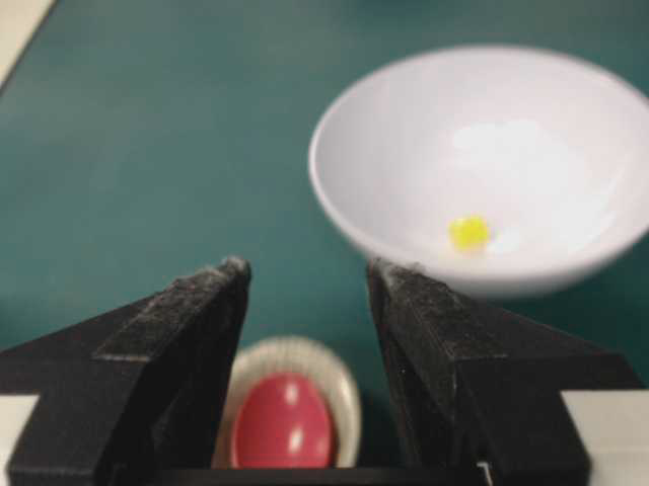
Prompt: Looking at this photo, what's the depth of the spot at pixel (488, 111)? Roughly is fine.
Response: Its depth is about 14 inches.

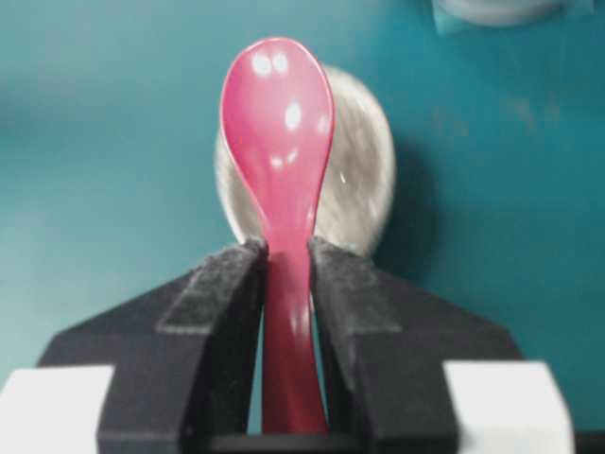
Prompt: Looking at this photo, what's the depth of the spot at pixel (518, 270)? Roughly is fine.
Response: Its depth is about 8 inches.

